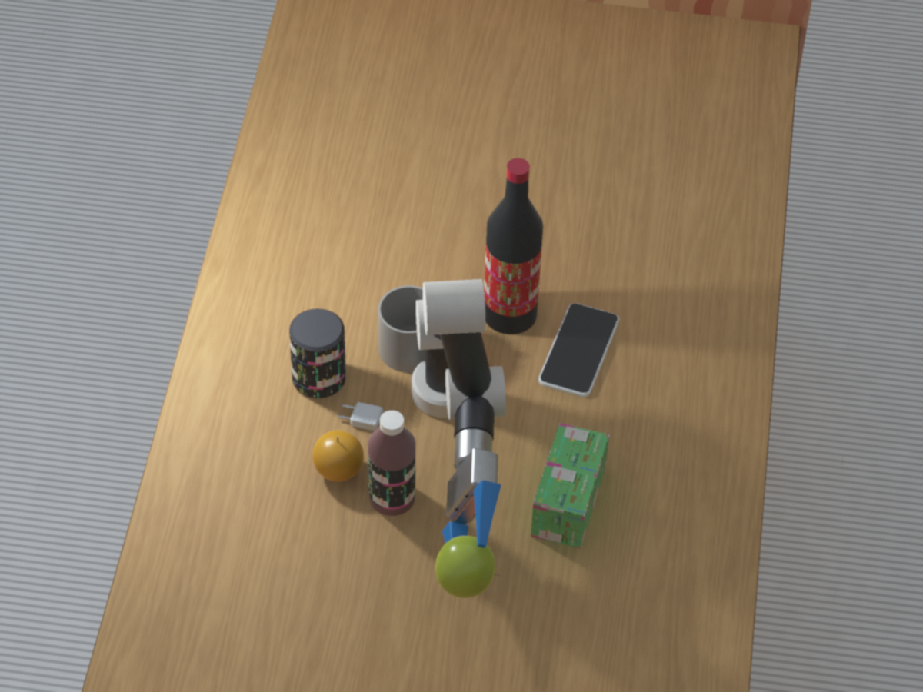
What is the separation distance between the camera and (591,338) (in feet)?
10.75

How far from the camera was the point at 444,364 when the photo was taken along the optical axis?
3128mm

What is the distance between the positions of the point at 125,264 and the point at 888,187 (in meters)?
1.42

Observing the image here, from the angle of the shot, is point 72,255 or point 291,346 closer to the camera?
point 291,346

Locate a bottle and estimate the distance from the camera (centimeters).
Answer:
[513, 256], 316.0 centimeters

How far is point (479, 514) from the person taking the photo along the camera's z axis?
288.7cm

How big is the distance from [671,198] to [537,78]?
31.2cm

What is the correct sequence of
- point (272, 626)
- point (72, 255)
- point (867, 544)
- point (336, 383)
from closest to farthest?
point (272, 626), point (336, 383), point (867, 544), point (72, 255)

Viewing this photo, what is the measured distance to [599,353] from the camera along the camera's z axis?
3.26 meters

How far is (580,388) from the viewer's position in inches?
126.79

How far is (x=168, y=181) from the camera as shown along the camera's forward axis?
173.04 inches

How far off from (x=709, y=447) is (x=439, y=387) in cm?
37.1

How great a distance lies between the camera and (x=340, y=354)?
10.364 feet

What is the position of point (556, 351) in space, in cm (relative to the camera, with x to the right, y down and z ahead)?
(13.1, 0.8, 326.0)

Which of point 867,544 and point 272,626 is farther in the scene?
point 867,544

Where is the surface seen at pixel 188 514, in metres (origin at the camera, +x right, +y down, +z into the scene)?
(-0.357, 0.221, 3.086)

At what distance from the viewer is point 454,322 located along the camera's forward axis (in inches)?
113.98

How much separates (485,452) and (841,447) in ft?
4.11
